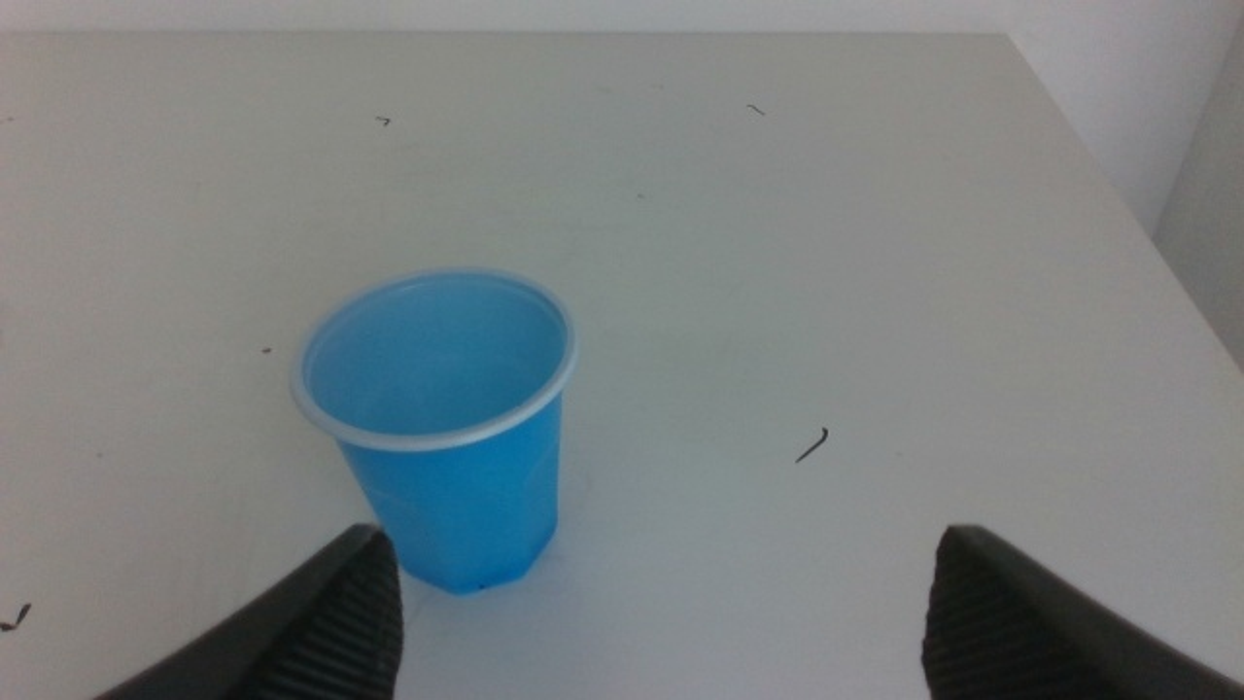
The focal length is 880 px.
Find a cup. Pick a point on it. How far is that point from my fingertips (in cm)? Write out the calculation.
Where the fingertips would meet: at (671, 582), depth ≈ 11.9 cm
Cup: at (434, 366), depth ≈ 26.6 cm
Ahead = object depth − fingertip depth = 26.6 − 11.9 = 14.7 cm
Right of the fingertips ≈ -6.3 cm
Down from the fingertips ≈ -2.6 cm
Straight-line distance = √(ahead² + right² + down²) = √(14.7² + (-6.3)² + (-2.6)²) = 16.2 cm
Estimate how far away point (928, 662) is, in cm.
11.9
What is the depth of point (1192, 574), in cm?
26.8
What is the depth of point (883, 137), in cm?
48.7
